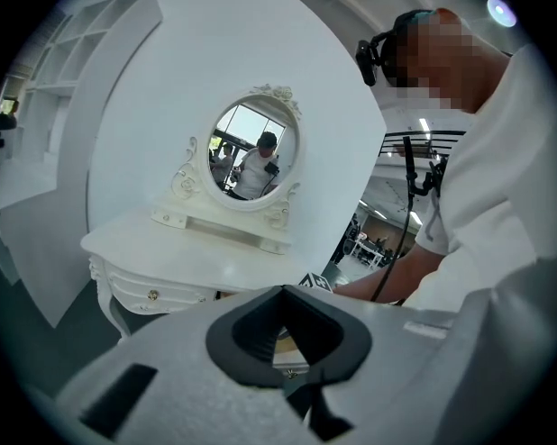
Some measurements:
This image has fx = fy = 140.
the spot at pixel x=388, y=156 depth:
101.4 in
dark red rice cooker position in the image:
No dark red rice cooker visible
